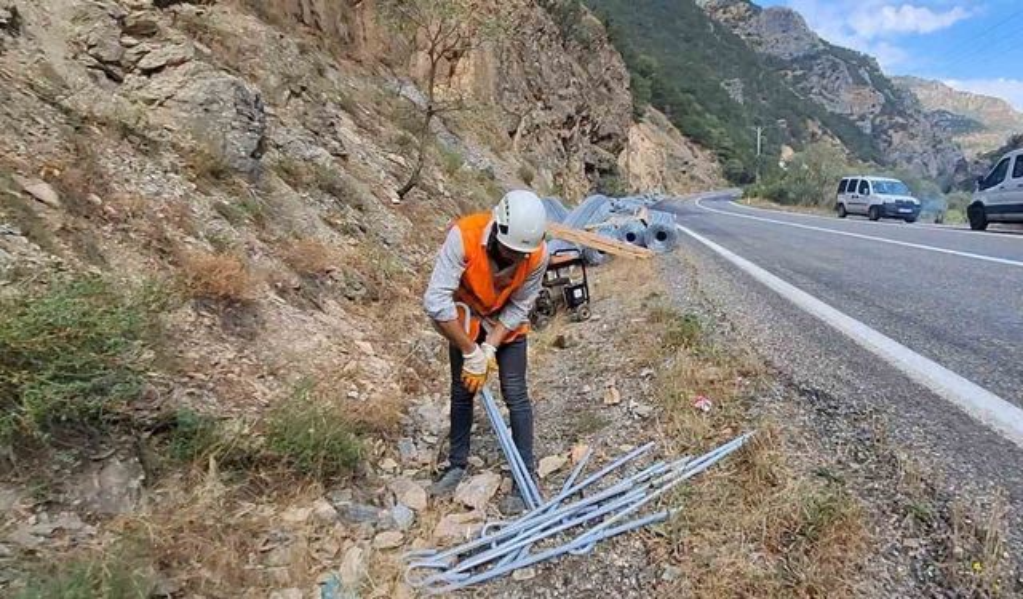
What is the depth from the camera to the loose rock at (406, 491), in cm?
308.4
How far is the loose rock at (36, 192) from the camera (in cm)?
377.9
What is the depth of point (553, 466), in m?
3.178
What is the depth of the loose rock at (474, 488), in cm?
304.7
